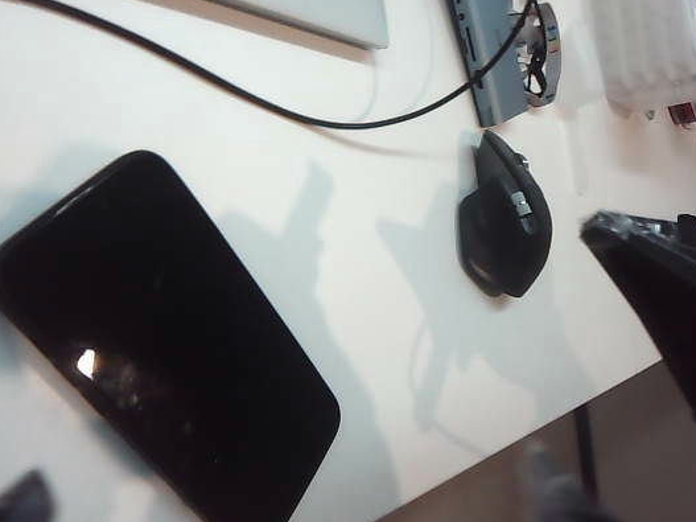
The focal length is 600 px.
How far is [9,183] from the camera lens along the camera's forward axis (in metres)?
0.201

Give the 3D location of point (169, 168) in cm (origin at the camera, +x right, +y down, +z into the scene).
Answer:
(-7.0, -3.6, 23.3)

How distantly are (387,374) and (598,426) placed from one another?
2186 mm

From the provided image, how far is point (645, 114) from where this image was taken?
833 millimetres

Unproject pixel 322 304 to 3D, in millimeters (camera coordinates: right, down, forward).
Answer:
(-13, 22, 310)

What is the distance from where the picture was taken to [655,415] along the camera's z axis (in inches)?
84.20

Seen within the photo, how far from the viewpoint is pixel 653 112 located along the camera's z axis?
85.2cm

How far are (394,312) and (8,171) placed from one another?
217 millimetres

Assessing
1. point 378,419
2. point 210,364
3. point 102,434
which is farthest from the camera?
point 378,419

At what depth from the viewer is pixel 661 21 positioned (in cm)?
65.8

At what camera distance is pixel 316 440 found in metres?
0.279

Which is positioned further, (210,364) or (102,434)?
(210,364)

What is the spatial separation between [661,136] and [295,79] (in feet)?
2.500

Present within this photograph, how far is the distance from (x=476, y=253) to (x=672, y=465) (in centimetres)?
209.7

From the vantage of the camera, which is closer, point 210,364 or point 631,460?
point 210,364

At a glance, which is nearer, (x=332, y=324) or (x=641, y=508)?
(x=332, y=324)

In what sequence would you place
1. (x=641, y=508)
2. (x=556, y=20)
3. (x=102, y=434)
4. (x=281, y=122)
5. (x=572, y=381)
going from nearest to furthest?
(x=102, y=434), (x=281, y=122), (x=572, y=381), (x=556, y=20), (x=641, y=508)

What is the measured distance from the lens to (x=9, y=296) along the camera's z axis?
0.610 ft

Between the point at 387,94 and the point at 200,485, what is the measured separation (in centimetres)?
25.2

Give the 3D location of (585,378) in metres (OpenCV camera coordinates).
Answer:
(0.221, 0.109, 0.564)

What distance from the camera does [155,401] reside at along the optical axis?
8.67 inches

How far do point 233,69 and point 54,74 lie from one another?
8.6cm

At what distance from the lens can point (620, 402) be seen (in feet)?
7.260
